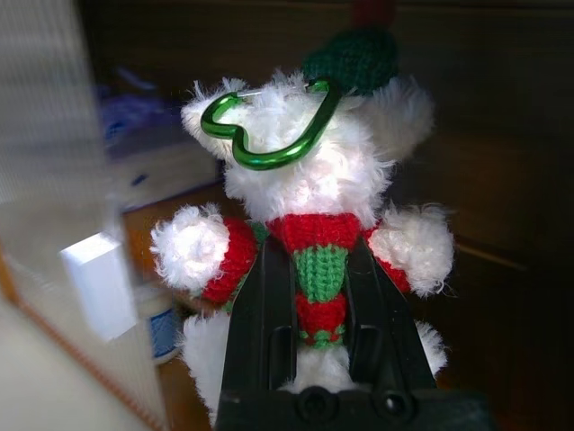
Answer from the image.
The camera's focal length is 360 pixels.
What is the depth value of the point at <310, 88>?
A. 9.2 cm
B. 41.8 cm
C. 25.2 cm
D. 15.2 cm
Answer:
A
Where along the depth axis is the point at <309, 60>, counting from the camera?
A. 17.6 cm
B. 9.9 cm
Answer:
B
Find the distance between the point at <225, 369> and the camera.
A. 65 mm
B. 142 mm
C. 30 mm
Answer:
A
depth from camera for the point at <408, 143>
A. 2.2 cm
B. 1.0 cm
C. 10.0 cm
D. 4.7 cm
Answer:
C
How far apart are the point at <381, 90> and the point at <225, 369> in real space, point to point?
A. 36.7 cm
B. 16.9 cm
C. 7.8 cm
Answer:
C
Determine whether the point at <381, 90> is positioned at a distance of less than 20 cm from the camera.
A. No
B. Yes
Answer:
B
